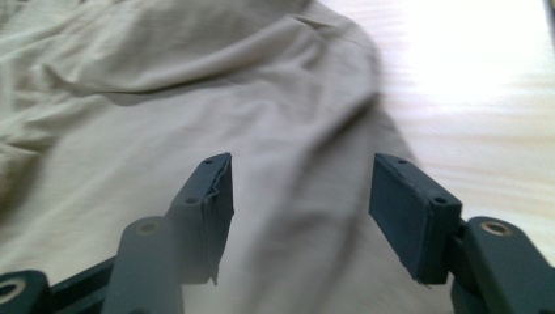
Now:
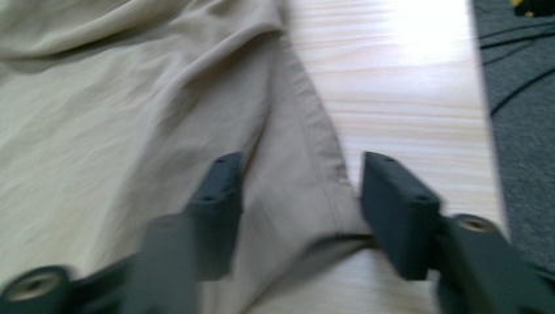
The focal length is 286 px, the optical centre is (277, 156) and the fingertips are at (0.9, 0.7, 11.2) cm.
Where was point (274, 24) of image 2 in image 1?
[374, 90]
